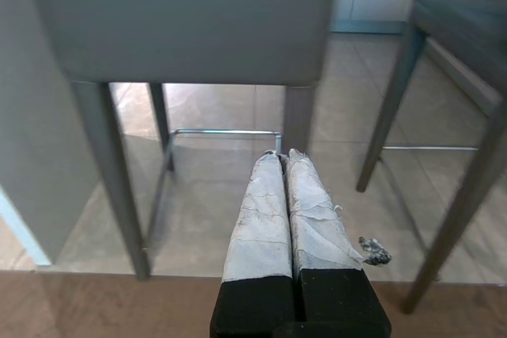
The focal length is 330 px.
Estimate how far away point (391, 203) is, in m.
1.03
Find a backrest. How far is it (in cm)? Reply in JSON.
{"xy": [234, 38], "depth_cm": 42.3}
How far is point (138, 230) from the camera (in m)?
0.71
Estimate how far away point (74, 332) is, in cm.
72.3
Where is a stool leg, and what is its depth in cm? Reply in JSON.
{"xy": [413, 41], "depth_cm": 73.9}
